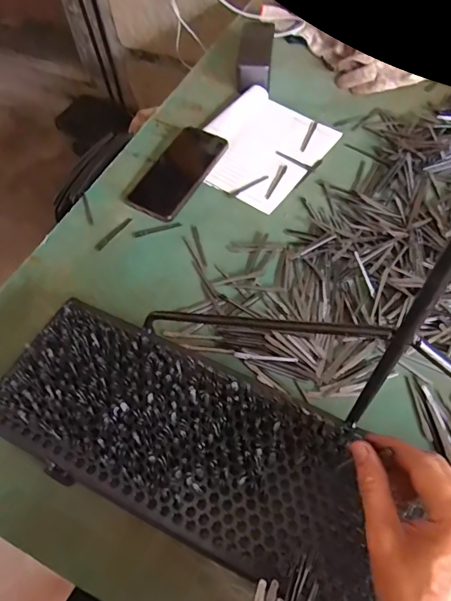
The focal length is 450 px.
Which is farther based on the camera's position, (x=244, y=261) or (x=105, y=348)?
(x=244, y=261)

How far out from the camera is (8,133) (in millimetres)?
1586

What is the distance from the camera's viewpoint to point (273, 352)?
1.626 ft

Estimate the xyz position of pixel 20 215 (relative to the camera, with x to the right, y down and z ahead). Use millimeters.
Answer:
(-706, -294, 1557)

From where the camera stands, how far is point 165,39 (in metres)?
1.263

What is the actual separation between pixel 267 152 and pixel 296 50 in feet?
0.893

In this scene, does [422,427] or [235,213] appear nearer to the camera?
[422,427]

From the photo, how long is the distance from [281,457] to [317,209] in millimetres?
353

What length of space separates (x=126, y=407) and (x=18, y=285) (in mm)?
256

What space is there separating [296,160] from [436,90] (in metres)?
0.275

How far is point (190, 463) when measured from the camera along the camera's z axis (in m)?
0.372

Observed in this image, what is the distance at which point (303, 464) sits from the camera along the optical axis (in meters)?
0.374

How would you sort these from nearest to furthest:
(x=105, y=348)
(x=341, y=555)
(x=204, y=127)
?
(x=341, y=555)
(x=105, y=348)
(x=204, y=127)

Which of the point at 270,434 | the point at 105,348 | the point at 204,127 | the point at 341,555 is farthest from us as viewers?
the point at 204,127

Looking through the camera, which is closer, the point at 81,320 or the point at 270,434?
the point at 270,434

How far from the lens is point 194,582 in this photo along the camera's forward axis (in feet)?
1.269

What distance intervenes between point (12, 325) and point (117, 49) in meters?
1.052

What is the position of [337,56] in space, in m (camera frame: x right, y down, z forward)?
(0.191, -0.414, 0.770)

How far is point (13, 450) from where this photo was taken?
0.451m

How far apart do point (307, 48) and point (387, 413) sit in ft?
2.145

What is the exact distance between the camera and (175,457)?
1.225 ft

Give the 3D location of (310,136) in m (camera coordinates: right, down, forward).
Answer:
(0.130, -0.249, 0.690)

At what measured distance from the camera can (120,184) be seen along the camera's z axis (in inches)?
25.18
